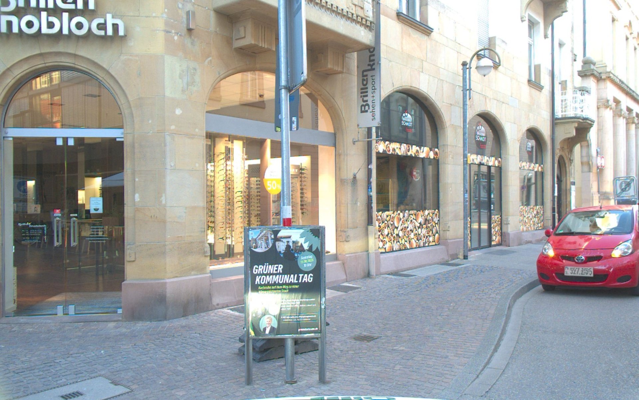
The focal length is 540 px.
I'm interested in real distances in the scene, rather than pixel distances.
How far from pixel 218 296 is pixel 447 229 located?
714 centimetres

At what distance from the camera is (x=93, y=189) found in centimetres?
1929

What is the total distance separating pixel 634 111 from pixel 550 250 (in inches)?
1101

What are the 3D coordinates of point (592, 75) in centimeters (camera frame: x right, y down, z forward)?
(1299, -560, 2608)

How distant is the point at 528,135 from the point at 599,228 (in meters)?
9.13

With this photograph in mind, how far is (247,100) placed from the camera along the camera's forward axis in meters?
11.3

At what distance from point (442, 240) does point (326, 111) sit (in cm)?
479

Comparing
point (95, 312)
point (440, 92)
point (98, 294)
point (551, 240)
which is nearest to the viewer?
point (95, 312)

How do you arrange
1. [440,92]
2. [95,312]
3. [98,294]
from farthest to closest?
[440,92], [98,294], [95,312]

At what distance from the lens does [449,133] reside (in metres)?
13.0

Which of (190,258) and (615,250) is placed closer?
(190,258)

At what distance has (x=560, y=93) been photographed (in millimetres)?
21278

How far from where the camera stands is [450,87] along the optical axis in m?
13.1

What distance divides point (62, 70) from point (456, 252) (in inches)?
373

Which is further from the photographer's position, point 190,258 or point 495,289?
point 495,289

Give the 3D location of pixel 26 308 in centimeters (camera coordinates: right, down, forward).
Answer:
(-401, 143, 723)

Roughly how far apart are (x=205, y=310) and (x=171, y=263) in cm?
81

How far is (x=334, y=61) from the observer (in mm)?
8905

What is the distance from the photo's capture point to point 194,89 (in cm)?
707

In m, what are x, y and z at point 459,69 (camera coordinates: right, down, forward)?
(3.38, -3.04, 13.45)

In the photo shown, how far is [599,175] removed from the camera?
26.9m

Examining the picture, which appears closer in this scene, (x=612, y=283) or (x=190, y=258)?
(x=190, y=258)

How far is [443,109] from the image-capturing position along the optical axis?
12781mm
